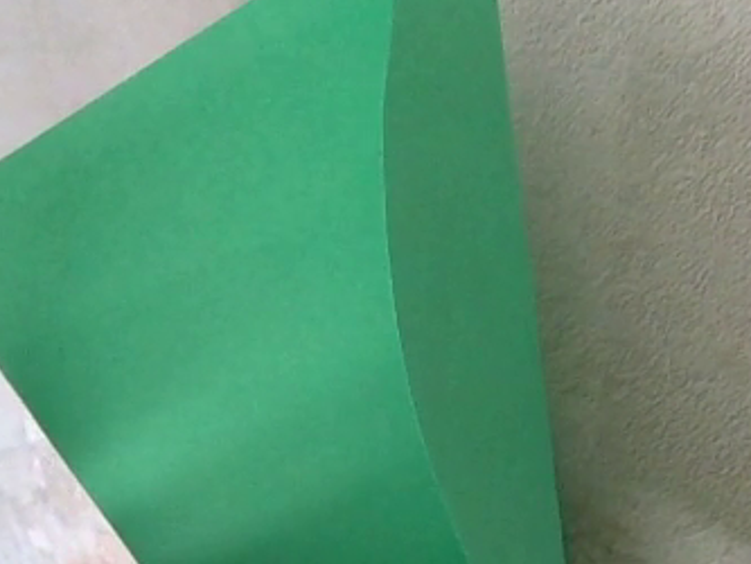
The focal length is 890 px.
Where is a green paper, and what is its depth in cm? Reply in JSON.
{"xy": [246, 280], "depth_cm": 10.6}
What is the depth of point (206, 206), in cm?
10.5
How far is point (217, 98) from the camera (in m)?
0.102
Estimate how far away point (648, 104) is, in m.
0.101
